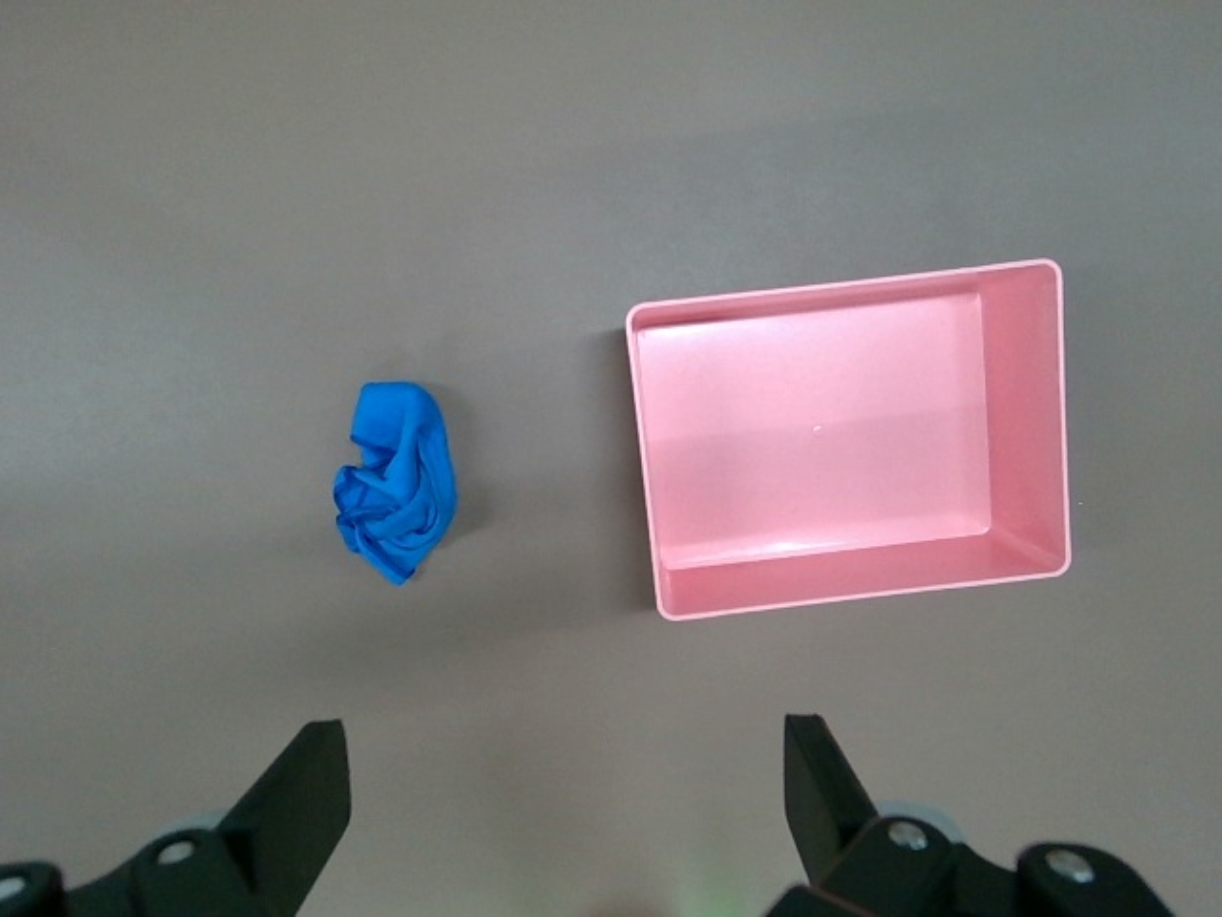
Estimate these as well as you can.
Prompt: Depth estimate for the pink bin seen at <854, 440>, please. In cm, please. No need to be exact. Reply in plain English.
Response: Relative to the camera, the pink bin seen at <854, 440> sits at a depth of 65 cm.

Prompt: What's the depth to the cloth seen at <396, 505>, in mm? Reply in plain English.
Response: In this image, the depth of the cloth seen at <396, 505> is roughly 606 mm.

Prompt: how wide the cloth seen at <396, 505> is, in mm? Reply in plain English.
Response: To grasp the cloth seen at <396, 505>, the gripper must open about 96 mm.

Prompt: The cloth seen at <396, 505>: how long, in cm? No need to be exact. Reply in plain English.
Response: At full length, the cloth seen at <396, 505> measures close to 16 cm.

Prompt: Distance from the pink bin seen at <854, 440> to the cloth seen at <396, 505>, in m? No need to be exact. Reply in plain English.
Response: As the crow flies, the cloth seen at <396, 505> to the pink bin seen at <854, 440> is 0.40 m.

